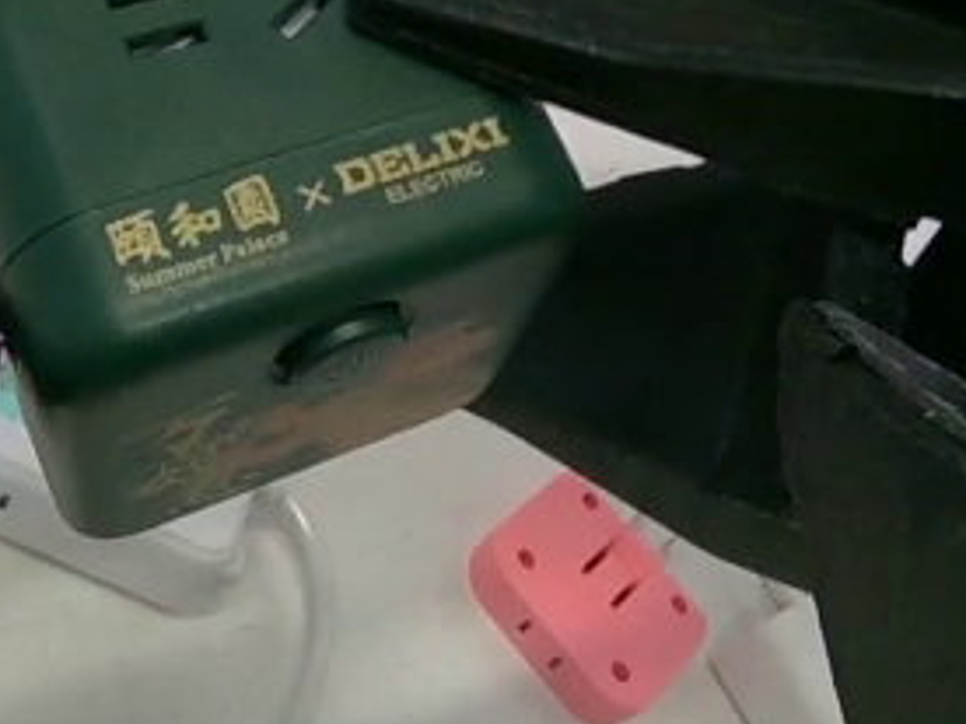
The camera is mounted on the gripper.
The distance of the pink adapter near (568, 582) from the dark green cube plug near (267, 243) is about twelve inches.
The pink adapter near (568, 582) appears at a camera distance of fifteen inches.
